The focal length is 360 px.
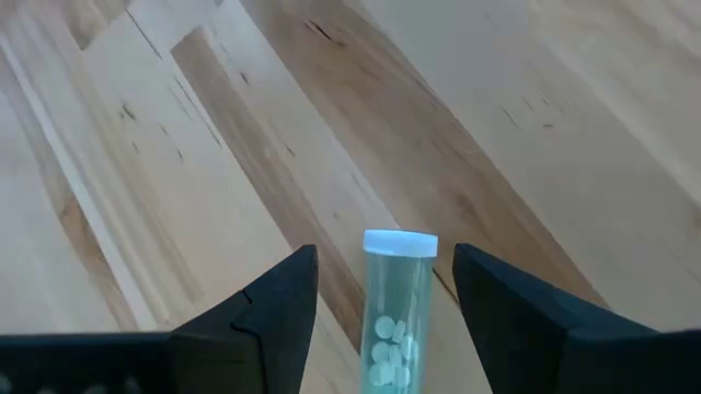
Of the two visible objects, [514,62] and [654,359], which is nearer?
[654,359]

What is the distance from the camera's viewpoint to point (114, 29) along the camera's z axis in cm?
19.3

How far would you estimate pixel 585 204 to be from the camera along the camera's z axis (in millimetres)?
132

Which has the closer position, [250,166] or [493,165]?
[493,165]

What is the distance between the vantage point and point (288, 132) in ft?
0.53

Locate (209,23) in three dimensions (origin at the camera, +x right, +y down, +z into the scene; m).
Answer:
(-0.075, -0.088, 0.178)

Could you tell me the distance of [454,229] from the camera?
14.2 cm

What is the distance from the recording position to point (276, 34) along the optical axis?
0.17 meters

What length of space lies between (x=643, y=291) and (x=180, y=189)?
19.9 centimetres

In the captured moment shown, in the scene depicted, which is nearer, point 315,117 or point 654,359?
point 654,359

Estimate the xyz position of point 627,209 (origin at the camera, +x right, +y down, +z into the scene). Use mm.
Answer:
(98, 4, 128)

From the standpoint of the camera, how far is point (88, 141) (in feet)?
0.62

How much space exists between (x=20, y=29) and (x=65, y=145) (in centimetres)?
8.3

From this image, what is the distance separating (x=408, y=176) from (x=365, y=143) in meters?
0.02

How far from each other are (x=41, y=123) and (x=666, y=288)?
30.8 cm

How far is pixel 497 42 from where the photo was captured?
0.14 metres

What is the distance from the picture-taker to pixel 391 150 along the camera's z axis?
151 millimetres

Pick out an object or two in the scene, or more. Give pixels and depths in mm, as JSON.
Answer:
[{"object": "bottle", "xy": [399, 310], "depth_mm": 136}]
